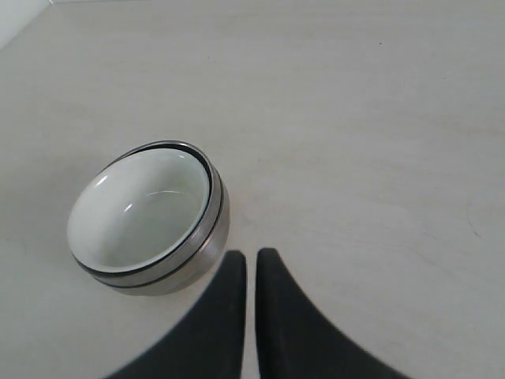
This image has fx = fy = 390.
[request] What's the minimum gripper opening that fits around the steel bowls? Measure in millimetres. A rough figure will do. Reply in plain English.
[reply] The steel bowls measure 130 mm across.
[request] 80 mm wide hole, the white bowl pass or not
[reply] No
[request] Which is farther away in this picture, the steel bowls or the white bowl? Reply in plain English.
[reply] In this photo, of the steel bowls and the white bowl, the more distant one is the white bowl.
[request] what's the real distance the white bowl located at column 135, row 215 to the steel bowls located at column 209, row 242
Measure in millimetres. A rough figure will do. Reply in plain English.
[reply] The real-world distance between the white bowl and the steel bowls is approximately 94 mm.
